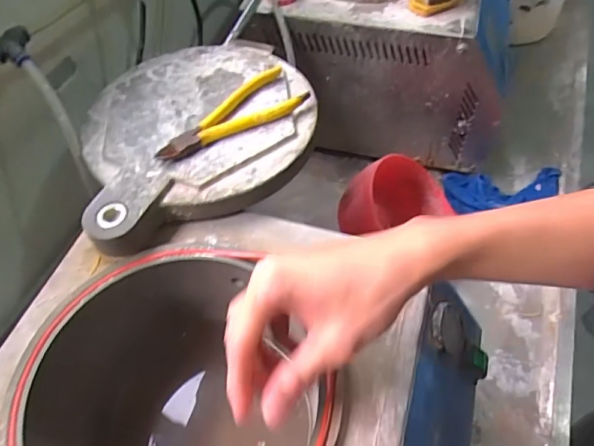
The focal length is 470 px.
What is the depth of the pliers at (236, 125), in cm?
43.1
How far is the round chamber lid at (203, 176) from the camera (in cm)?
45.0
